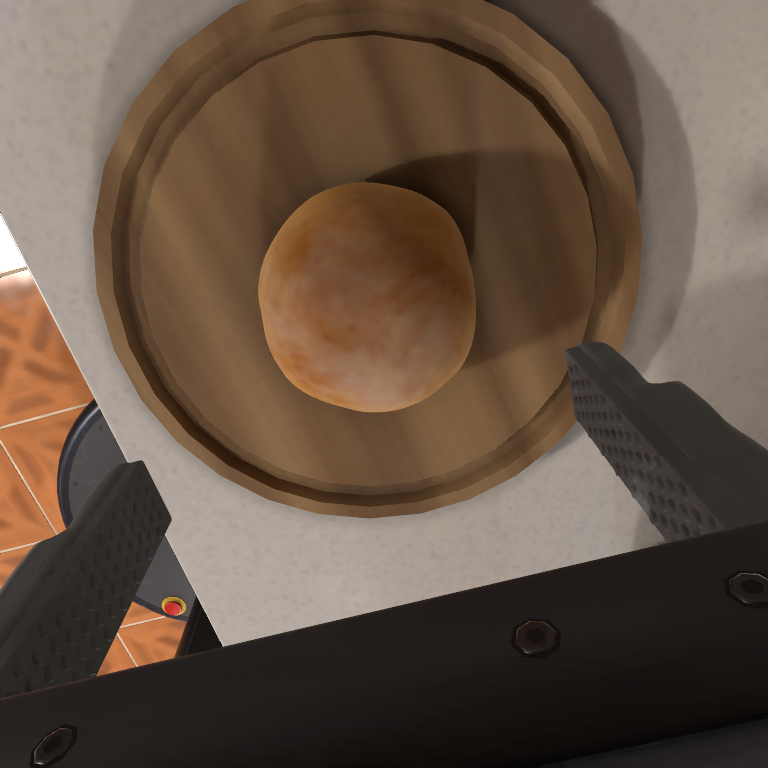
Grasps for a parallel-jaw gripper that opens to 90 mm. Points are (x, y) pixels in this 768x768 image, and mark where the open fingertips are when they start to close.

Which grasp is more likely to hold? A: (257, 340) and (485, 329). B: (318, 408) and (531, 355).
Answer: A

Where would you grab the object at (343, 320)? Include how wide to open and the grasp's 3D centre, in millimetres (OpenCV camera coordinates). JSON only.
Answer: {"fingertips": [[252, 298], [487, 291]], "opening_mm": 90, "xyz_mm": [-5, -34, 229]}

